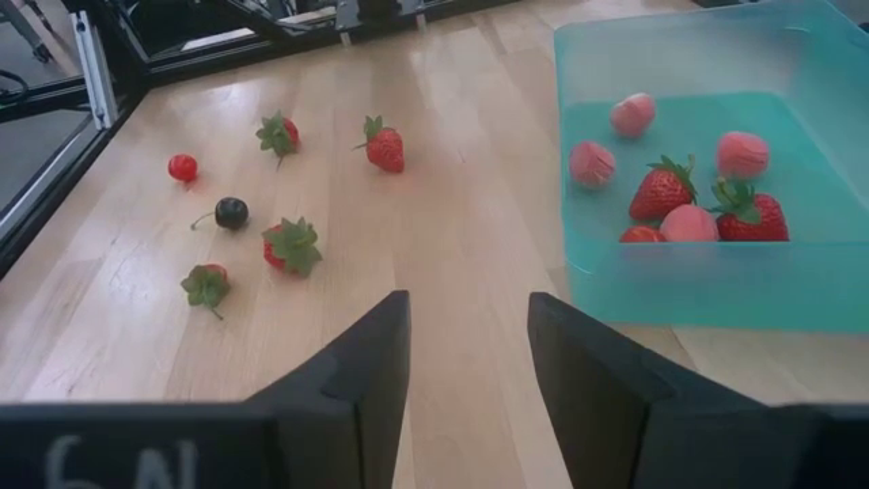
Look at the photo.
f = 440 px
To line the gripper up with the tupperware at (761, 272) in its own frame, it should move 13.1 centimeters right and 2.3 centimeters down.
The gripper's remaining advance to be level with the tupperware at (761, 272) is 7.7 centimeters.
